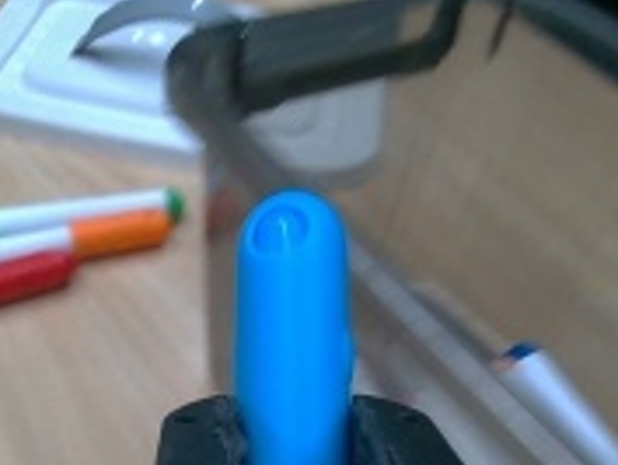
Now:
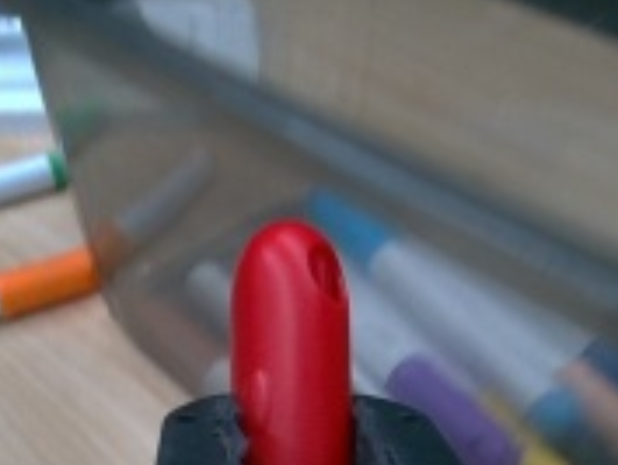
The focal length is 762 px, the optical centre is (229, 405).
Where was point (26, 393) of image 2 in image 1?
[124, 451]
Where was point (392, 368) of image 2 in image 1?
out of view
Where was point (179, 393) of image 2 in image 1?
out of view
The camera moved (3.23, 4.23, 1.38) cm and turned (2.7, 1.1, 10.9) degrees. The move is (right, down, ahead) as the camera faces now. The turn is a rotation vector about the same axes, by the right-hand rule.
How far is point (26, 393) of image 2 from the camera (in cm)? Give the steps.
Match in image 1: (124, 451)
Lens distortion: small
Corrected for the turn = (124, 451) rotated by (-2.7, -1.1, -10.9) degrees = (123, 508)
Shift in y = 508 - 393 = 115 px
Pixels from centre = 508 - 405 = 103 px
Depth = (focal length * move down - pixels from centre * move ahead) / shift = (762 * 4.23 - 103 * 1.38) / 115 = (3223.26 - 142.14) / 115 = 3081.12 / 115 = 26.8 cm
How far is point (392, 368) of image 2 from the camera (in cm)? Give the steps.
Match in image 1: out of view, so can't triangulate
Estimated depth: about 16.7 cm
